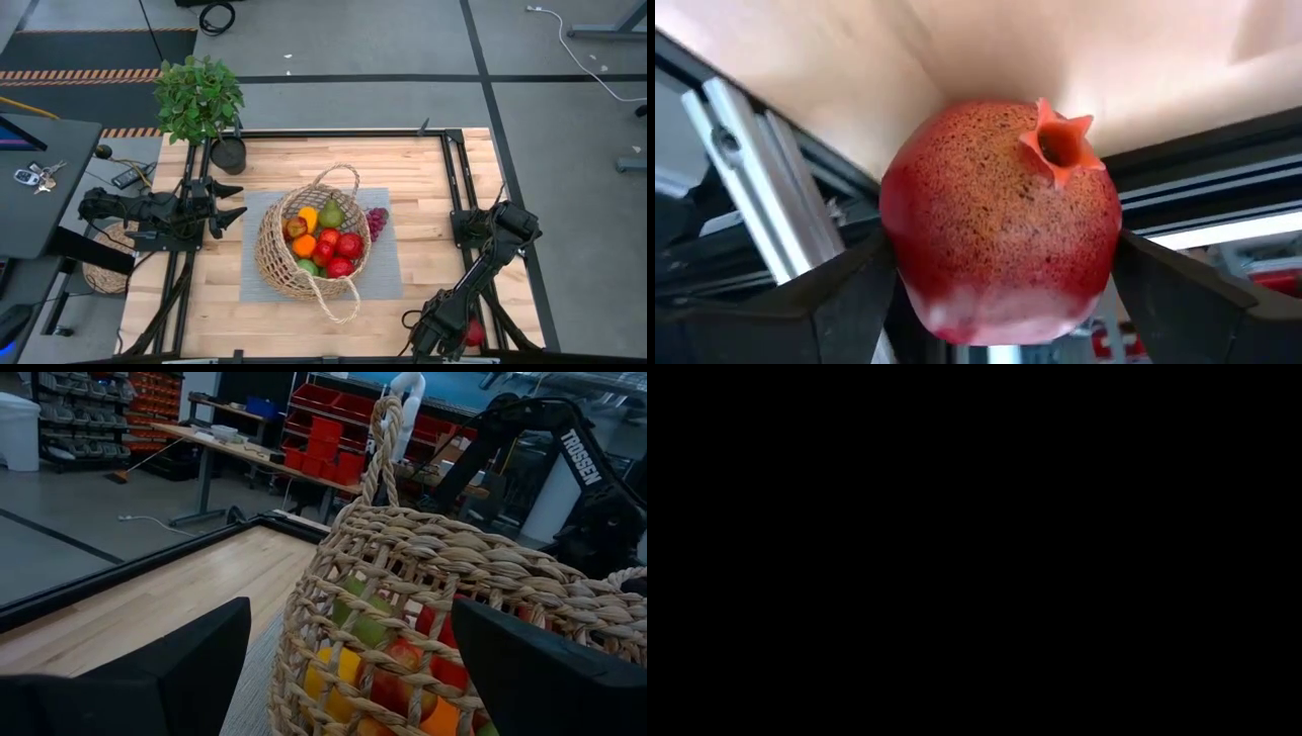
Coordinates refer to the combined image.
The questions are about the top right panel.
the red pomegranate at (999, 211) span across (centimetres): 6.6
